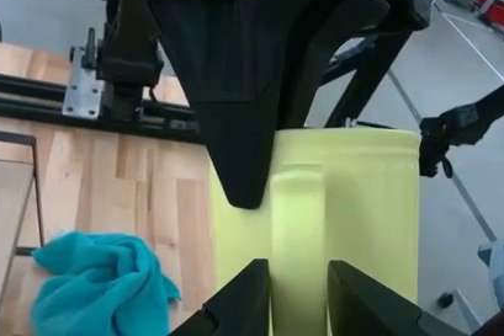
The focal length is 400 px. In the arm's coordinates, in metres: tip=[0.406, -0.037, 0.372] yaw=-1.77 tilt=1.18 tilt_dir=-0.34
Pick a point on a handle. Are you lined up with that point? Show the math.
Handle: pixel (297, 264)
Where the gripper would land if it went straight down: (300, 276)
Error right in the image ≈ -0.005 m
Error up in the image ≈ -0.004 m
Image right, in the arm's axes = (cos(yaw), sin(yaw)) = (cos(-1.77), sin(-1.77)) = (-0.198, -0.980)
Image up, in the arm's axes = (-sin(yaw), cos(yaw)) = (0.980, -0.198)
Move = error right × image right + error up × image up = -0.005 × (-0.198, -0.980) + (-0.004) × (0.980, -0.198) = (-0.003, 0.006) m
New position = tip + move = (0.406, -0.037) + (-0.003, 0.006) = (0.403, -0.031) m
Distance to move = √((-0.003)² + 0.006²) = 0.007 m
Lined up (within 0.02 m)? 0.007 < 0.02, so yes
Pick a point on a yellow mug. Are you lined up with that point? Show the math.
Yellow mug: pixel (338, 211)
Where the gripper would land if it went straight down: (300, 276)
Error right in the image ≈ 0.012 m
Error up in the image ≈ 0.023 m
Image right, in the arm's axes = (cos(yaw), sin(yaw)) = (cos(-1.77), sin(-1.77)) = (-0.198, -0.980)
Image up, in the arm's axes = (-sin(yaw), cos(yaw)) = (0.980, -0.198)
Move = error right × image right + error up × image up = 0.012 × (-0.198, -0.980) + 0.023 × (0.980, -0.198) = (0.020, -0.016) m
New position = tip + move = (0.406, -0.037) + (0.020, -0.016) = (0.426, -0.053) m
Distance to move = √(0.020² + (-0.016)²) = 0.026 m
Lined up (within 0.02 m)? 0.026 ≥ 0.02, so no
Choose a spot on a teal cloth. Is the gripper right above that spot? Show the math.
Teal cloth: pixel (100, 312)
Where the gripper would land if it went straight down: (300, 276)
Error right in the image ≈ -0.082 m
Error up in the image ≈ 0.142 m (measured parallel to the ground, though from here the point appears below the landing spot)
Image right, in the arm's axes = (cos(yaw), sin(yaw)) = (cos(-1.77), sin(-1.77)) = (-0.198, -0.980)
Image up, in the arm's axes = (-sin(yaw), cos(yaw)) = (0.980, -0.198)
Move = error right × image right + error up × image up = -0.082 × (-0.198, -0.980) + 0.142 × (0.980, -0.198) = (0.155, 0.052) m
New position = tip + move = (0.406, -0.037) + (0.155, 0.052) = (0.561, 0.015) m
Distance to move = √(0.155² + 0.052²) = 0.163 m
Lined up (within 0.02 m)? 0.163 ≥ 0.02, so no
